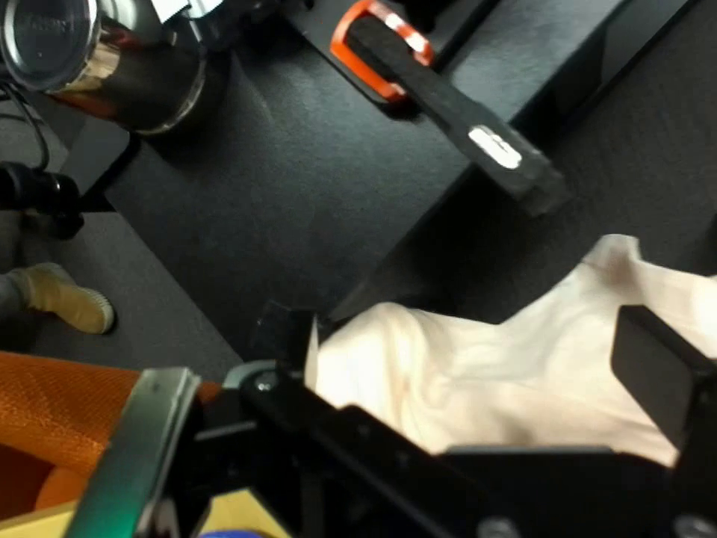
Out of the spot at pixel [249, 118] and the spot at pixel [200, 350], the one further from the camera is the spot at pixel [200, 350].
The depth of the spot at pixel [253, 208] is 0.28 m.
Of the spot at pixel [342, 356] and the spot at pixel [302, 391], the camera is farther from the spot at pixel [342, 356].
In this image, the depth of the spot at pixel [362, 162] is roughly 0.25 m.
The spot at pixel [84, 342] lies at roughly 1.47 m from the camera.
